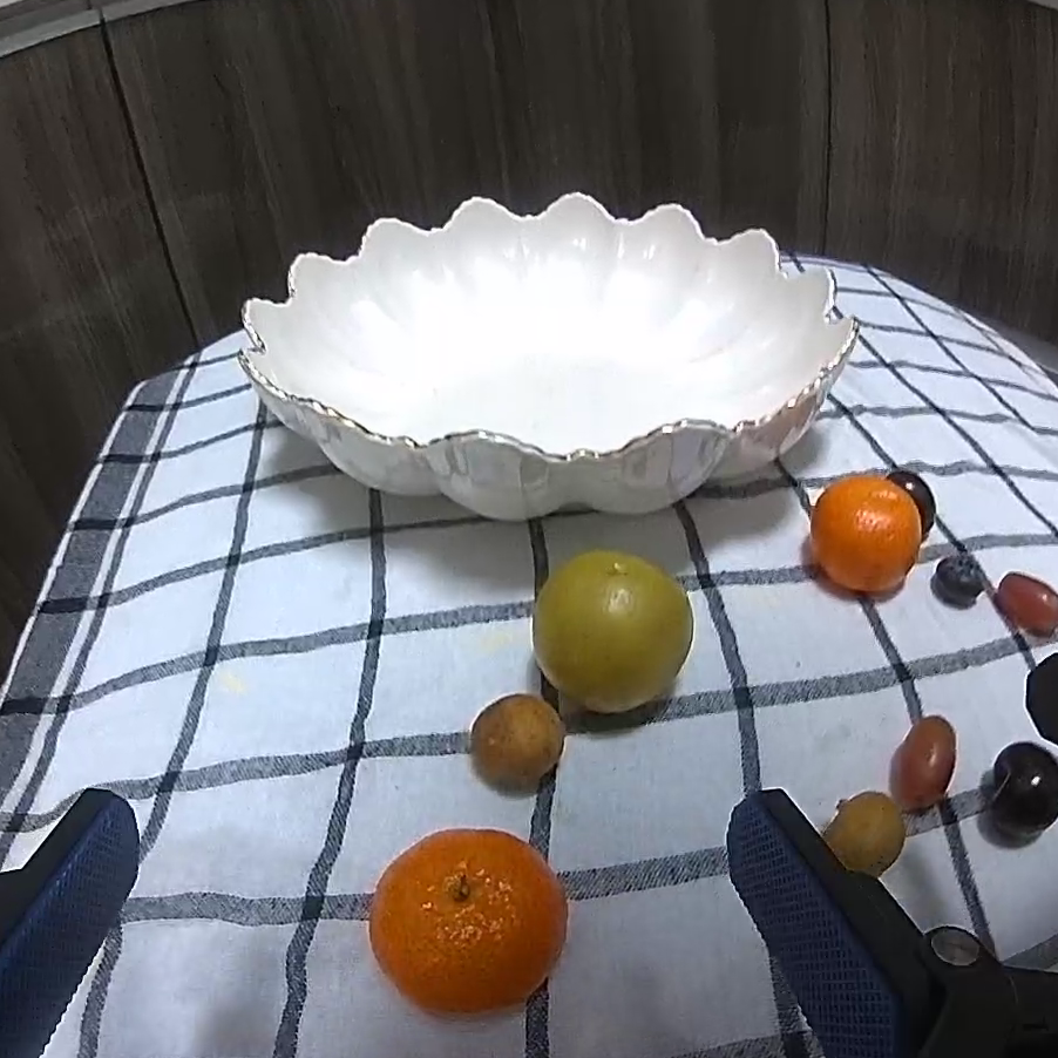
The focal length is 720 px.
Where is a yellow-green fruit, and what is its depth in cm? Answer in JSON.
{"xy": [614, 630], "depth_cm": 19.0}
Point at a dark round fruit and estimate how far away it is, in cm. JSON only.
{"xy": [916, 493], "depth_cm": 23.6}
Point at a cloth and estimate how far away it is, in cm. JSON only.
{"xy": [229, 685], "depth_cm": 24.3}
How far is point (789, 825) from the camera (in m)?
0.09
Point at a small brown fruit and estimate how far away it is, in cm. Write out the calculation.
Position in the image: (519, 740)
Opposite edges: (483, 781), (549, 703)
Size in pixels = √((549 - 483)² + (781 - 703)²) = 102 px
True size ≈ 2.9 cm
Depth = focal length × true size / size in pixels = 720 × 2.9 / 102 = 20.5 cm
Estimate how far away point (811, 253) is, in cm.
56.6
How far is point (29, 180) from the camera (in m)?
0.40
